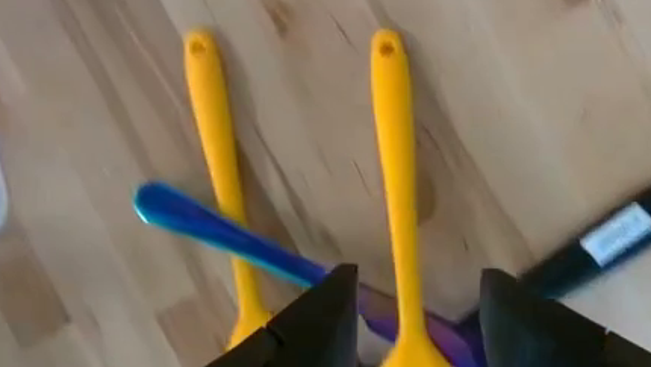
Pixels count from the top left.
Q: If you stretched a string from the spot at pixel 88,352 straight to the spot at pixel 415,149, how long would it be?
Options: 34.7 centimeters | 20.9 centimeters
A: 20.9 centimeters
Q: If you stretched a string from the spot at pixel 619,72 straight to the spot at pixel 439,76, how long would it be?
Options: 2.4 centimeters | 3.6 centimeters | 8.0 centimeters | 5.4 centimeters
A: 8.0 centimeters
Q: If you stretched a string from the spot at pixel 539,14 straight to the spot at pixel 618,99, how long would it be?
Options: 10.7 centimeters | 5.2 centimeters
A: 5.2 centimeters
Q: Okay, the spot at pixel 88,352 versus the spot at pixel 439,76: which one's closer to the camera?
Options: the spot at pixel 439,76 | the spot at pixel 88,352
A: the spot at pixel 439,76
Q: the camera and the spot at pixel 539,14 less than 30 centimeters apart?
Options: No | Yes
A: Yes
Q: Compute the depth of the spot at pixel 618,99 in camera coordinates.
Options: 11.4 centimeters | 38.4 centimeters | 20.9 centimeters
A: 20.9 centimeters
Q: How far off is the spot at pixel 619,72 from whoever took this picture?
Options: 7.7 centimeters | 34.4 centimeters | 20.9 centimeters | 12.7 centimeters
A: 20.9 centimeters
